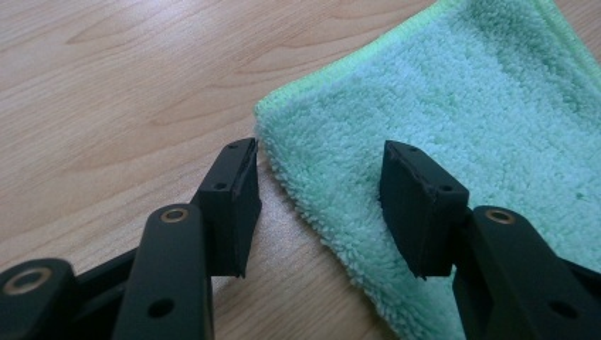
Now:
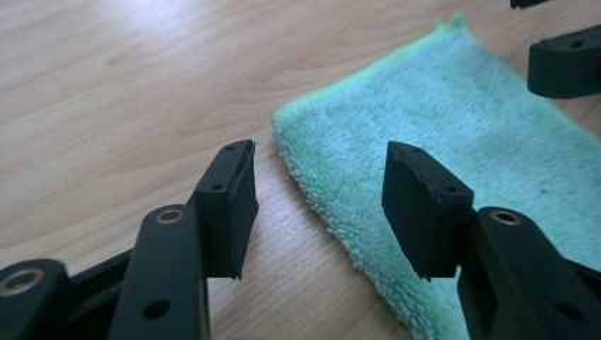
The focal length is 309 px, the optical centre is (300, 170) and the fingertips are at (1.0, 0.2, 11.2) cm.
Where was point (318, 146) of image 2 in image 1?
[309, 147]
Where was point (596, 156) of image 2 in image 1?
out of view
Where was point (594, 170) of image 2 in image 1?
out of view
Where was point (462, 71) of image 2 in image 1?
[489, 48]
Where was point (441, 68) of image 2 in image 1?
[465, 42]
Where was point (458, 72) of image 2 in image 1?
[484, 49]
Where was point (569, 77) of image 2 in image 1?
out of view
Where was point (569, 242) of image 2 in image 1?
out of view
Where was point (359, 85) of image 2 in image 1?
[362, 64]
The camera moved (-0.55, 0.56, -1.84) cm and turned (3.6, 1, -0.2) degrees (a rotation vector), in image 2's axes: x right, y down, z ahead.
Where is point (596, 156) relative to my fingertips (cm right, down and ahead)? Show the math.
Same point in image 1: out of view, so can't triangulate
Estimated depth ≈ 12.9 cm
Right of the camera = (x - centre x) · depth / focal length = (596 - 300) · 12.9 / 309 = 12.4 cm
Down from the camera = (y - centre y) · depth / focal length = (156 - 170) · 12.9 / 309 = -0.6 cm
From the fingertips = (right, down, depth) - fingertips = (12.4, -0.6, 12.9) - (1.0, 0.2, 11.2) = (11.4, -0.8, 1.7) cm
Between the fingers? no
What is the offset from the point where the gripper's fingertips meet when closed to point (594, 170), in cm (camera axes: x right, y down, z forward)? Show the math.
Same point in image 1: out of view, so can't triangulate
Estimated depth ≈ 12.5 cm
Right of the camera = (x - centre x) · depth / focal length = (594 - 300) · 12.5 / 309 = 11.9 cm
Down from the camera = (y - centre y) · depth / focal length = (170 - 170) · 12.5 / 309 = 0.0 cm
From the fingertips = (right, down, depth) - fingertips = (11.9, 0.0, 12.5) - (1.0, 0.2, 11.2) = (10.9, -0.2, 1.3) cm
Between the fingers? no
